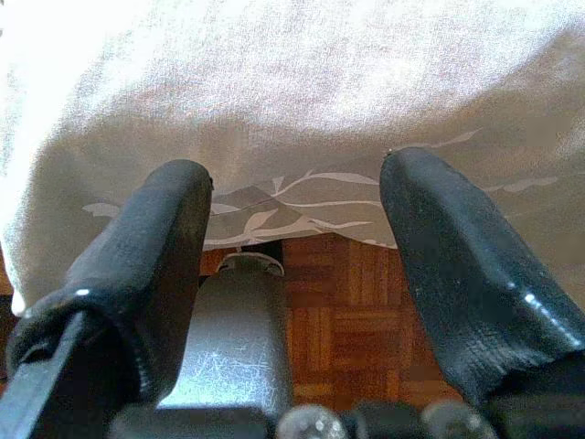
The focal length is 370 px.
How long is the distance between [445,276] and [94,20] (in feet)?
0.433

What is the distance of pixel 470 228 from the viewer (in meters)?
0.062

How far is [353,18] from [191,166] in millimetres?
76

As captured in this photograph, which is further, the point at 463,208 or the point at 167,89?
the point at 167,89

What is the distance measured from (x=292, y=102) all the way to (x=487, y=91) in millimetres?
67

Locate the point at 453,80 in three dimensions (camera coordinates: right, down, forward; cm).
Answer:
(5.4, -4.5, 12.5)

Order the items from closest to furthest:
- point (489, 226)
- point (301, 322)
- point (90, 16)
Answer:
1. point (489, 226)
2. point (90, 16)
3. point (301, 322)

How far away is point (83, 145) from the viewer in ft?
0.443

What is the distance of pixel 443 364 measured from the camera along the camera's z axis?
0.228 feet

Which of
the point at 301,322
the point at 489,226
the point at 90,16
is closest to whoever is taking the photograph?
the point at 489,226

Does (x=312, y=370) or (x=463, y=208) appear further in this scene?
(x=312, y=370)

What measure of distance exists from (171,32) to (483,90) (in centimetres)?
10.6

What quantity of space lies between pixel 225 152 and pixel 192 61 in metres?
0.033

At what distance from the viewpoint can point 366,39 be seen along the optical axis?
0.405 feet

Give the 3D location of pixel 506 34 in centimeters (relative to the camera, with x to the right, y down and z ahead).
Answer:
(7.0, -5.9, 12.0)

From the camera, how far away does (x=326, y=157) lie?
0.144m

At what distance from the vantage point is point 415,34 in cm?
12.3

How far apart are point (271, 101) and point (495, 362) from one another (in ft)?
0.329

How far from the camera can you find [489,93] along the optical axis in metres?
0.127

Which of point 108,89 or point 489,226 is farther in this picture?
point 108,89

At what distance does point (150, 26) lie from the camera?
12.0cm

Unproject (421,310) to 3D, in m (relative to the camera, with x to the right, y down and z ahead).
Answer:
(0.027, 0.020, 0.076)

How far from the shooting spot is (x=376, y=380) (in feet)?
2.421
